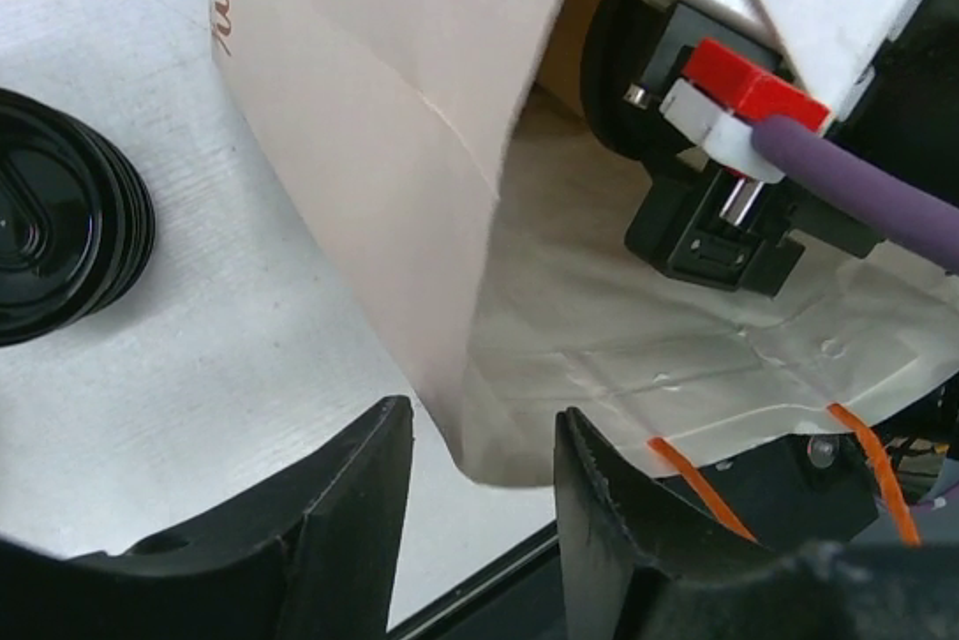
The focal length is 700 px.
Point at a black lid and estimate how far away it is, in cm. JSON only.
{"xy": [46, 207], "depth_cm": 25.5}
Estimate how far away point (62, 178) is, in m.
0.26
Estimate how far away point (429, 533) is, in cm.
39.7
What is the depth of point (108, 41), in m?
0.32
